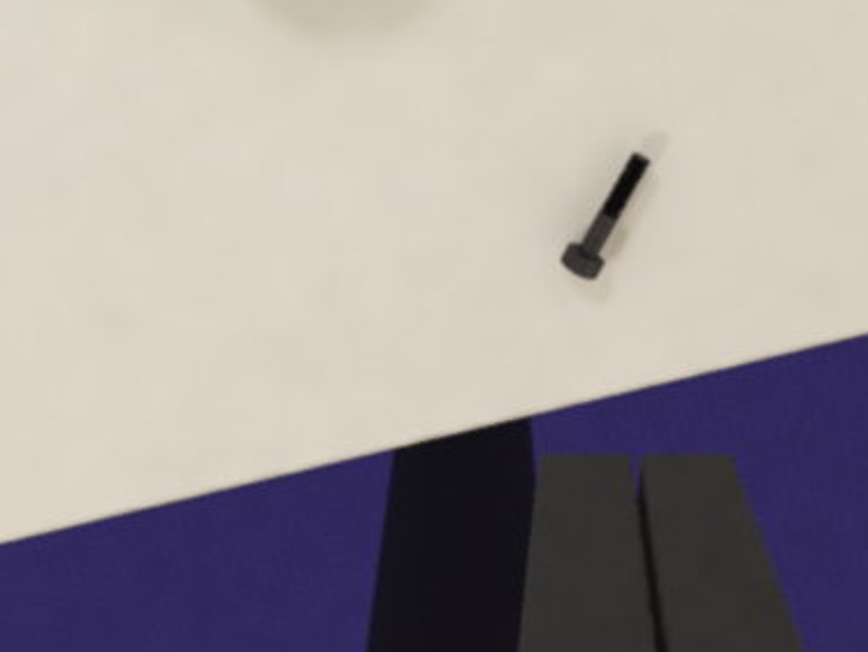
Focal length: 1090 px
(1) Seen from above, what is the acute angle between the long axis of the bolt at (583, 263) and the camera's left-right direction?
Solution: approx. 64 degrees
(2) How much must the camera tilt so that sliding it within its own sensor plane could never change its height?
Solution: approx. 24 degrees
